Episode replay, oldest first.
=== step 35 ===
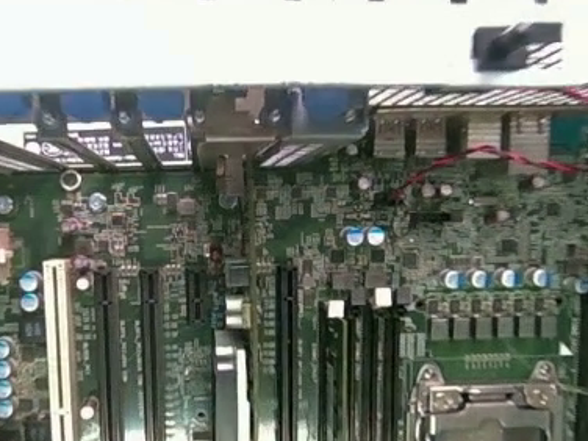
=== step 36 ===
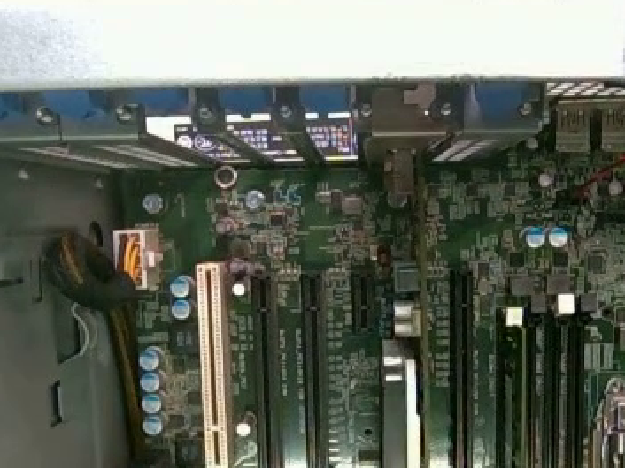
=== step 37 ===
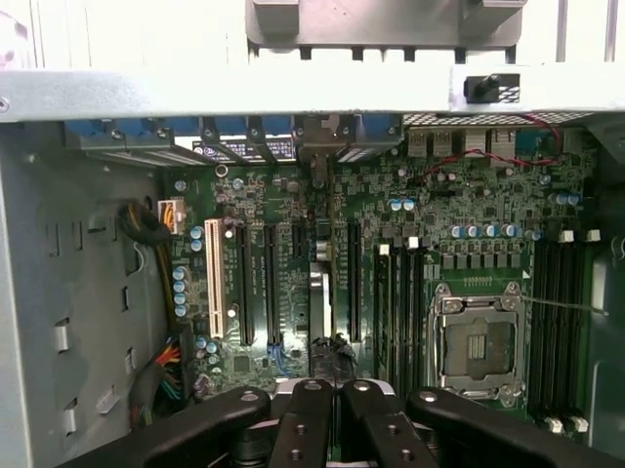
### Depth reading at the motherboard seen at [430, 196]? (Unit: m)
0.28 m.

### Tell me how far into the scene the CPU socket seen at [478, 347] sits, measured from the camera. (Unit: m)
0.30 m.

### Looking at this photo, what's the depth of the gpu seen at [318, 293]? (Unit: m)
0.23 m.

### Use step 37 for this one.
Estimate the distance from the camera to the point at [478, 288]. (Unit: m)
0.29 m.

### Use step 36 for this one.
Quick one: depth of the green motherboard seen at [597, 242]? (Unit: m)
0.28 m.

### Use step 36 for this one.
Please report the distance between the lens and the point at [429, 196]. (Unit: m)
0.29 m.

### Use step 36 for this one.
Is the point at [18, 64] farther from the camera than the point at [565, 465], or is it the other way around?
The point at [565, 465].

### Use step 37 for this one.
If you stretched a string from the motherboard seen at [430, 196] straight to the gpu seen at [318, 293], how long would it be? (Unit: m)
0.12 m.

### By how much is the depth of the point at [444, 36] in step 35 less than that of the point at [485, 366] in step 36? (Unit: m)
0.15 m.

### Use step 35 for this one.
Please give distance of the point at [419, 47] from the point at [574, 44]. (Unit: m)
0.03 m.

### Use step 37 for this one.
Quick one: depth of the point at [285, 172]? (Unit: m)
0.28 m.

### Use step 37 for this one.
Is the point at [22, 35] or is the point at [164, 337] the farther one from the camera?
The point at [164, 337].

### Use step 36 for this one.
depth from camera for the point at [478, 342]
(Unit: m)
0.29 m.

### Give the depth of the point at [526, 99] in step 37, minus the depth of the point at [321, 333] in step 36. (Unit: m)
-0.16 m.

